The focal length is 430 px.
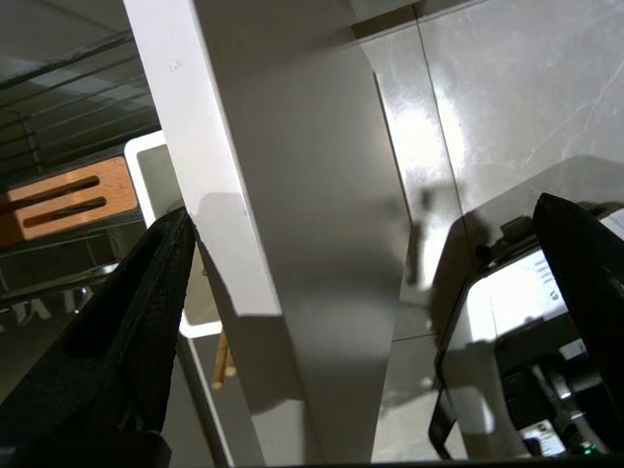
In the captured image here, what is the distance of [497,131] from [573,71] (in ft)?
0.533

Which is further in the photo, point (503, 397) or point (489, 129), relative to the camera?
point (489, 129)

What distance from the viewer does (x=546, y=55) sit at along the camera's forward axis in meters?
0.768

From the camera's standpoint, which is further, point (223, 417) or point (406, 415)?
point (406, 415)

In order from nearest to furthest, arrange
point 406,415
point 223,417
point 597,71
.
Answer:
point 223,417 < point 597,71 < point 406,415

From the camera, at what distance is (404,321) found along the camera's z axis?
2.979 ft

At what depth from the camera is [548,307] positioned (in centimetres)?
58.9

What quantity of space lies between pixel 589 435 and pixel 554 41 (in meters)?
0.665

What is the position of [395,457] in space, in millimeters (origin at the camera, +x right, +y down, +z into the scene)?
(189, 507, 965)

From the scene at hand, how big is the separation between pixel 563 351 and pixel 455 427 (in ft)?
0.714

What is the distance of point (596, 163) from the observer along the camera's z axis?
77.0cm

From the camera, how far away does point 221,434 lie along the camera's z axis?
550mm

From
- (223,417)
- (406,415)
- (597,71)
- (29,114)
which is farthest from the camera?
(406,415)

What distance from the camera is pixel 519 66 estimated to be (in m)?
0.781

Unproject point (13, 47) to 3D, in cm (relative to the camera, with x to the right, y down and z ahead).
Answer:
(-27.2, -17.0, 41.1)

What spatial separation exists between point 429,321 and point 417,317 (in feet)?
0.079

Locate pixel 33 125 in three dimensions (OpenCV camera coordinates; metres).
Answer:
(-0.291, -0.114, 0.468)

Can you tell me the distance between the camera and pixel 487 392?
630mm

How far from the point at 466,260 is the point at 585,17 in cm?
47.9

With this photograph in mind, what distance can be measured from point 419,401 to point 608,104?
69.2 cm

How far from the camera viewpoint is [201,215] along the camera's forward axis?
0.142m

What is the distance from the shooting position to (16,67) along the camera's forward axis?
415 mm

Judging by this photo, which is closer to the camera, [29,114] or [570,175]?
[29,114]
